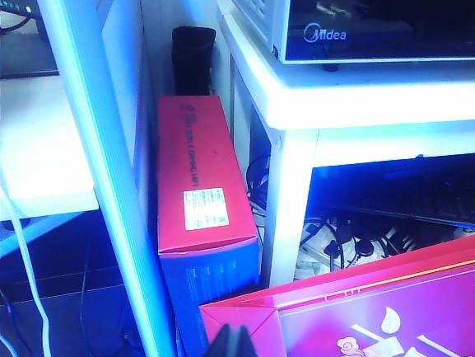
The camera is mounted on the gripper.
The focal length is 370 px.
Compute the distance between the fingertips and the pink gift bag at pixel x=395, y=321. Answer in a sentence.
The pink gift bag at pixel x=395, y=321 is 421 mm away.

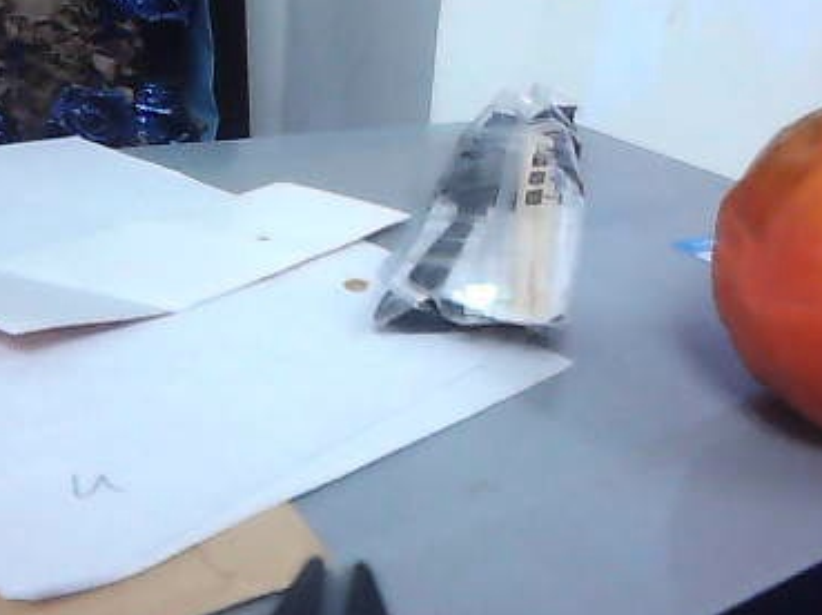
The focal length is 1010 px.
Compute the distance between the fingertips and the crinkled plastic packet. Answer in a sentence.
The crinkled plastic packet is 215 mm away.

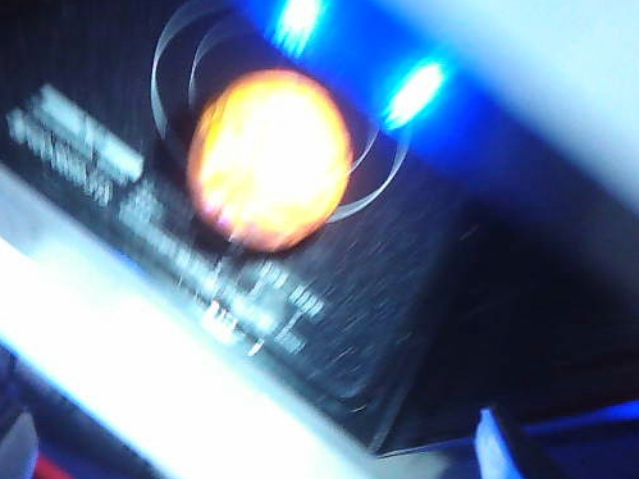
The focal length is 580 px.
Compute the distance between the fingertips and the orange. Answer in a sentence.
The orange is 160 mm away.

